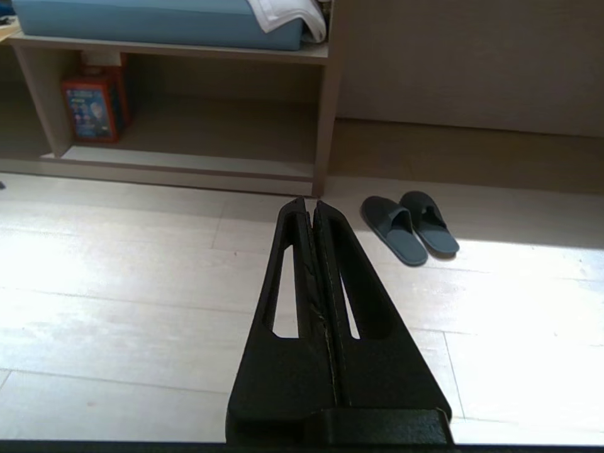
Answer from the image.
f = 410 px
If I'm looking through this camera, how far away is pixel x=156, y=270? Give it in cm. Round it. 99
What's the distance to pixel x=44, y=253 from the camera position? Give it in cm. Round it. 99
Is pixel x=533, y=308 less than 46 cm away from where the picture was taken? Nope
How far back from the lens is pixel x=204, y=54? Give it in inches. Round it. 38
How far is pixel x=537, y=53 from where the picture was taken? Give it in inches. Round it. 56
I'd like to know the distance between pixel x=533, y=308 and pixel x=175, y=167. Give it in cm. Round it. 102
